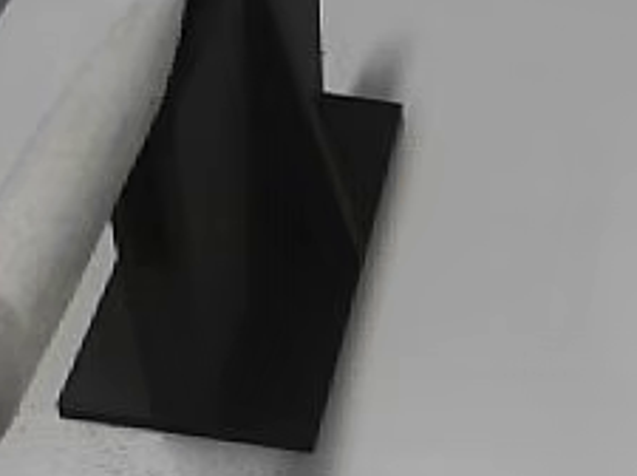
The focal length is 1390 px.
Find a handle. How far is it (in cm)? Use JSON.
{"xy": [58, 205], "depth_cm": 27.3}
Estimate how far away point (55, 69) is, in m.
0.52
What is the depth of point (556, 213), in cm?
49.1
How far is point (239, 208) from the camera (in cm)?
40.5
